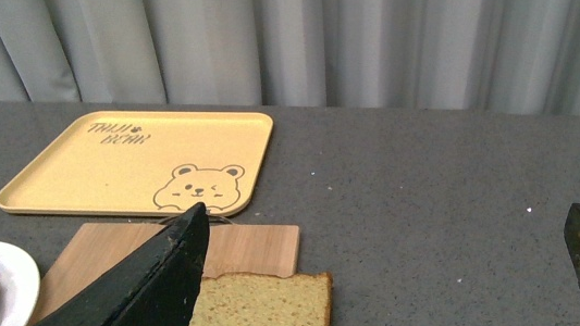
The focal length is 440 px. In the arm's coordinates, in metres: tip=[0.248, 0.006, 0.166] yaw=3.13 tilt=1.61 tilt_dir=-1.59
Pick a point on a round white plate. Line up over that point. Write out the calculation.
Round white plate: at (16, 290)
Spot straight below the gripper: below the picture
Gap right in the picture ≈ -0.310 m
Gap up in the picture ≈ 0.192 m
Picture right, in the arm's axes = (cos(yaw), sin(yaw)) = (cos(3.13), sin(3.13)) = (-1.000, 0.012)
Picture up, in the arm's axes = (-sin(yaw), cos(yaw)) = (-0.012, -1.000)
Move = gap right × picture right + gap up × picture up = -0.310 × (-1.000, 0.012) + 0.192 × (-0.012, -1.000) = (0.308, -0.196) m
New position = tip + move = (0.248, 0.006) + (0.308, -0.196) = (0.556, -0.190) m
Length of the move = √(0.308² + (-0.196)²) = 0.365 m
Lined up before moving (within 0.02 m)? 0.365 ≥ 0.02, so no
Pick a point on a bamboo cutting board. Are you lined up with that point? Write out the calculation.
Bamboo cutting board: at (266, 250)
Spot straight below the gripper: below the picture
Gap right in the picture ≈ -0.093 m
Gap up in the picture ≈ 0.247 m
Picture right, in the arm's axes = (cos(yaw), sin(yaw)) = (cos(3.13), sin(3.13)) = (-1.000, 0.012)
Picture up, in the arm's axes = (-sin(yaw), cos(yaw)) = (-0.012, -1.000)
Move = gap right × picture right + gap up × picture up = -0.093 × (-1.000, 0.012) + 0.247 × (-0.012, -1.000) = (0.090, -0.248) m
New position = tip + move = (0.248, 0.006) + (0.090, -0.248) = (0.338, -0.242) m
Length of the move = √(0.090² + (-0.248)²) = 0.264 m
Lined up (within 0.02 m)? 0.264 ≥ 0.02, so no
